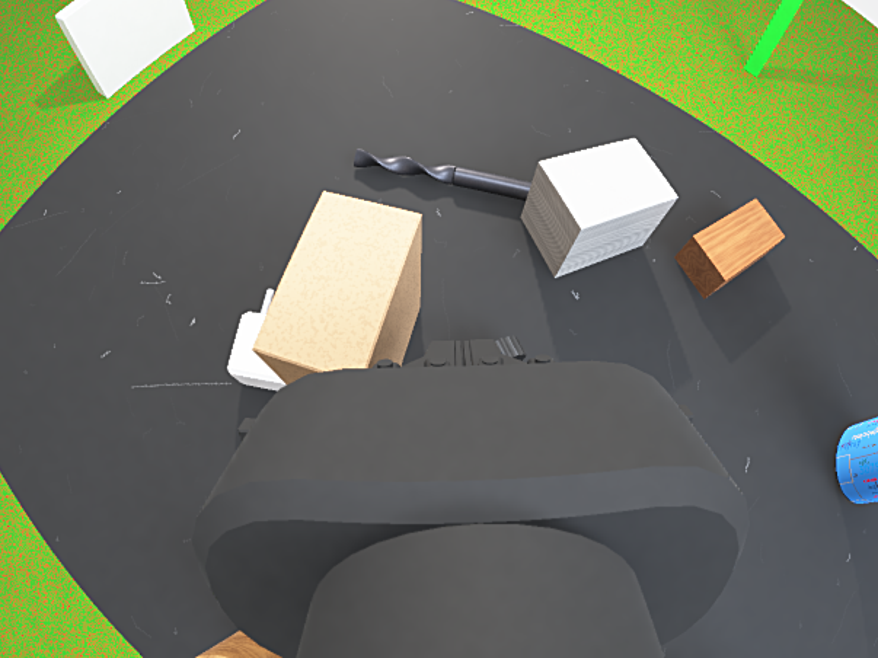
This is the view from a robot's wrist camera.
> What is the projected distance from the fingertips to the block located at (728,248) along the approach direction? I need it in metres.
Approximately 0.108 metres.
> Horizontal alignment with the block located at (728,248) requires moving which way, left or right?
Right.
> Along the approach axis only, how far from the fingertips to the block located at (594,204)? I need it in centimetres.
8.6 centimetres in the pointing direction.
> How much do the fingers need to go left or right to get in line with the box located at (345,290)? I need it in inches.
It's 1.6 inches left.
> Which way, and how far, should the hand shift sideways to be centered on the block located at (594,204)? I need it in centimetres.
Close to 6.7 centimetres right.
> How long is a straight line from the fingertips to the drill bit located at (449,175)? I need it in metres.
Estimated at 0.157 metres.
